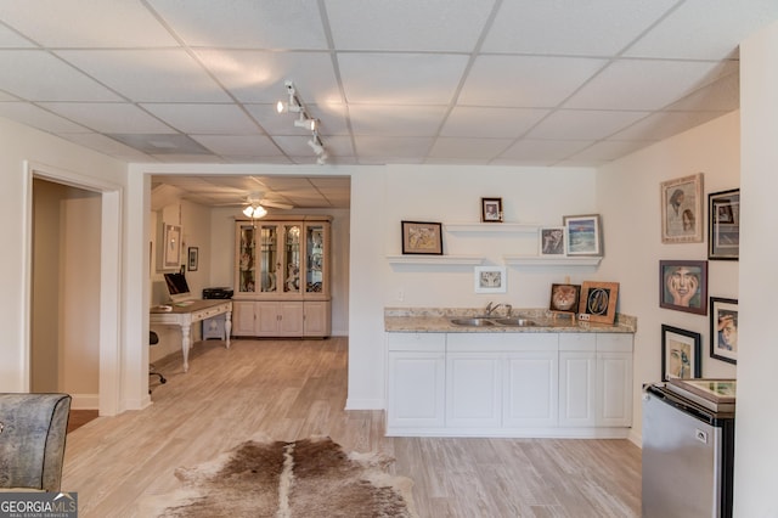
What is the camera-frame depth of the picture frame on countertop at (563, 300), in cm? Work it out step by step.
Opposite edges: (550, 296), (579, 299)
True size across the view ≈ 28.0 cm
Apparent size = √((579 - 550)² + (299 - 296)²) = 29 px
Focal length ≈ 410 px
Depth = focal length · true size / apparent size = 410 · 28.0 / 29 = 395.9 cm
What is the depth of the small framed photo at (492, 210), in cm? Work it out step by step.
Opposite edges: (492, 197), (492, 223)
True size across the view ≈ 24.6 cm
Apparent size = 223 - 197 = 26 px
Depth = focal length · true size / apparent size = 410 · 24.6 / 26 = 387.9 cm
